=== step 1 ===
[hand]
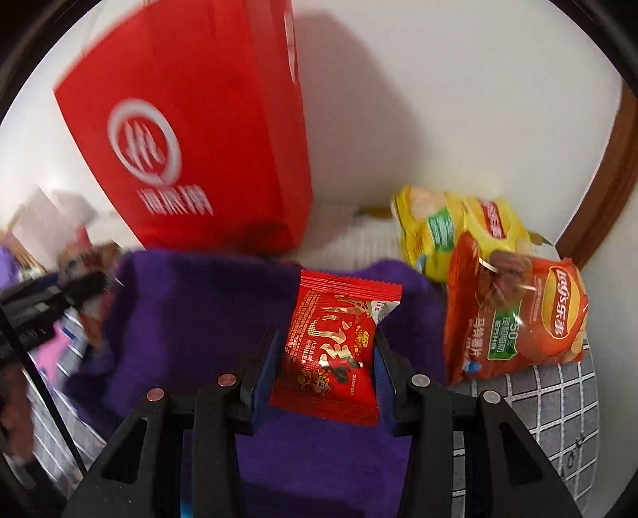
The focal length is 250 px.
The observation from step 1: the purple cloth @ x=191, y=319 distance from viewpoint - 214 mm
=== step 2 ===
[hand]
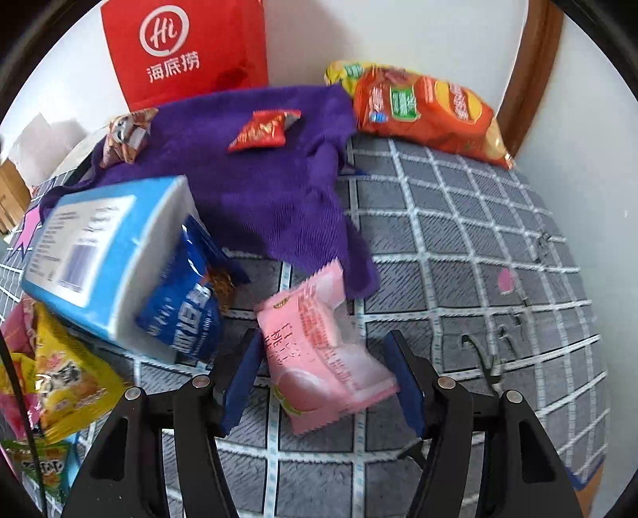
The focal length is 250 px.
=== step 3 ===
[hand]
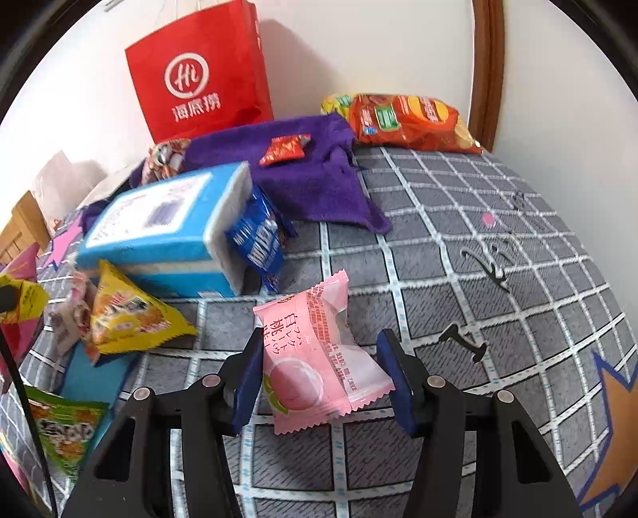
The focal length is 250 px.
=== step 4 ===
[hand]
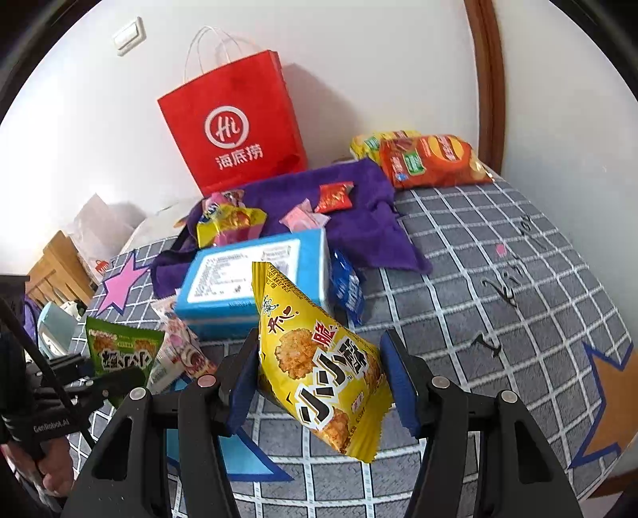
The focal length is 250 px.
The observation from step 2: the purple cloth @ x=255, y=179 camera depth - 184 mm
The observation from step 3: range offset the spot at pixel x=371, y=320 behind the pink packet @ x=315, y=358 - 45 mm
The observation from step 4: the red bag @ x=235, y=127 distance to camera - 361 mm
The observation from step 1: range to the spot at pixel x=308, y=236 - 281 mm
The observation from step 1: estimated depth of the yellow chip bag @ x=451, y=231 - 201 mm
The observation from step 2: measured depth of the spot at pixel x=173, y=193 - 100 mm
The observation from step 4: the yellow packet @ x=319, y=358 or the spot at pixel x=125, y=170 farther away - The spot at pixel x=125, y=170
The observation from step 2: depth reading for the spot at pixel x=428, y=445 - 93 mm
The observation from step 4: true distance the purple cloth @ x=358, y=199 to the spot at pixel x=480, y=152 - 454 mm
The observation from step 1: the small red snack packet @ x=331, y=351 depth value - 100 mm
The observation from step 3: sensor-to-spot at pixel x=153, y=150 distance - 251 mm
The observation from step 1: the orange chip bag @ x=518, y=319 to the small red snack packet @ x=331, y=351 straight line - 159 mm
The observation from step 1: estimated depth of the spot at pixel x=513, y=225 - 212 mm
